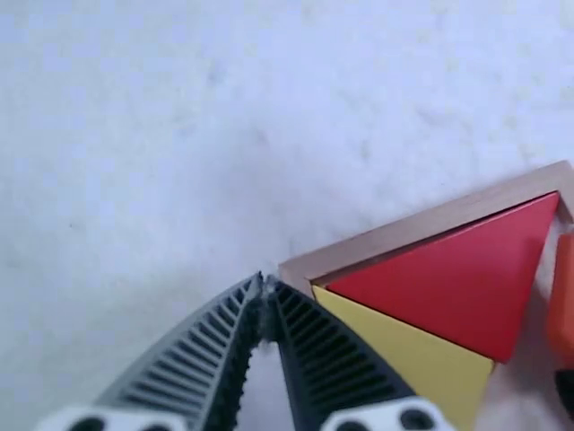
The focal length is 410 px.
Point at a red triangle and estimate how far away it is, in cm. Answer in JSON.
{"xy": [461, 286], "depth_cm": 14.0}
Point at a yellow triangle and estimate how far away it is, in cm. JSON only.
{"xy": [449, 374], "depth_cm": 13.4}
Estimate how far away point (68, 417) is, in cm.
7.4
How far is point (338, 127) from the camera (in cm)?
15.8
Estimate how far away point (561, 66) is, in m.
0.158
